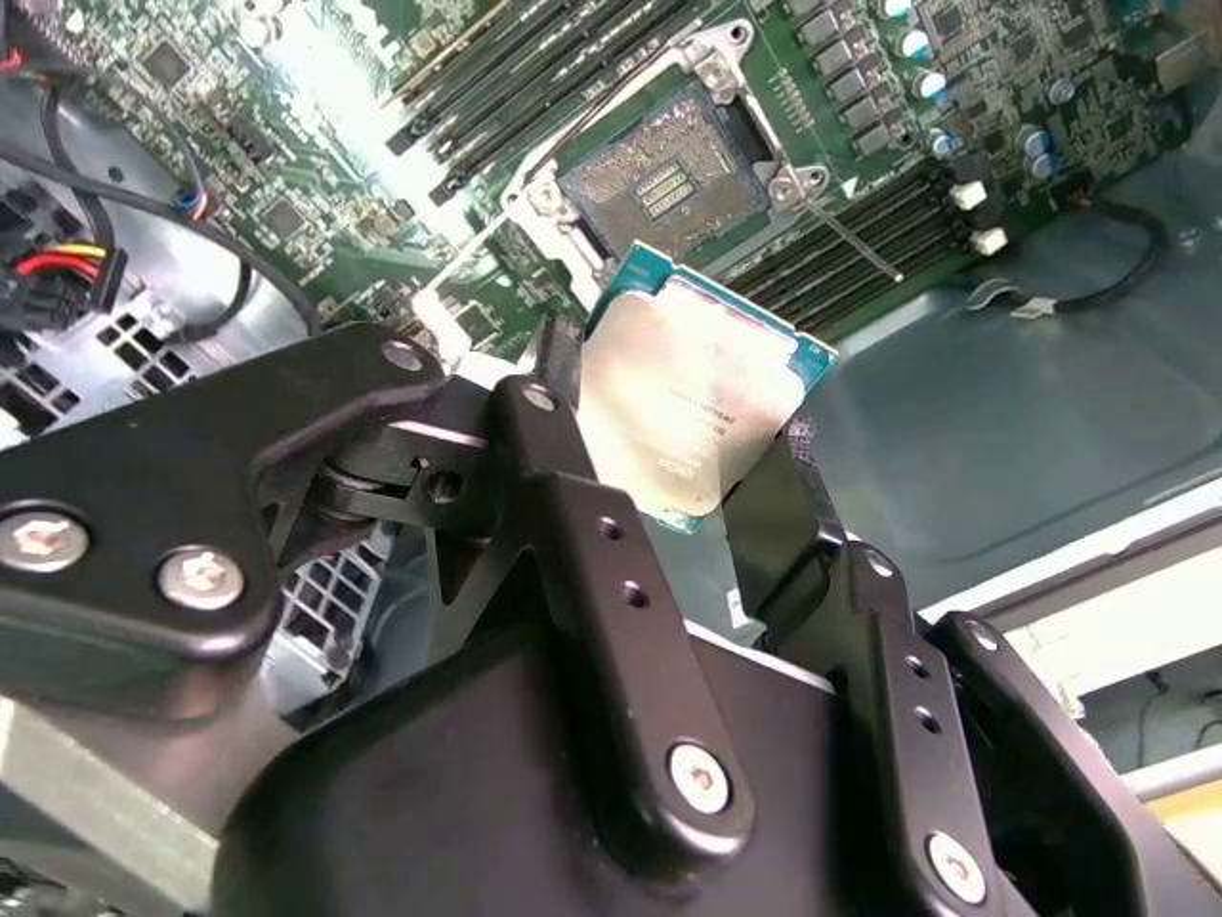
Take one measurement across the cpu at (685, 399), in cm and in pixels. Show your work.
Actual size ≈ 4.3 cm
Edge pixels: (583, 341), (767, 446)
Size in the image = √((767 − 583)² + (446 − 341)²) = 212 px
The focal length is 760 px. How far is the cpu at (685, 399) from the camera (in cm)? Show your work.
Distance = focal length × actual size ÷ size in the image = 760 × 4.3 ÷ 212 = 15.4 cm
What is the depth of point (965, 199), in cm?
25.5
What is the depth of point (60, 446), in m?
0.07
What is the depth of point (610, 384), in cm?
14.2
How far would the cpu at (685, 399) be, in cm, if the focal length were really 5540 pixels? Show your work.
Distance = focal length × actual size ÷ size in the image = 5540 × 4.3 ÷ 212 = 112.4 cm
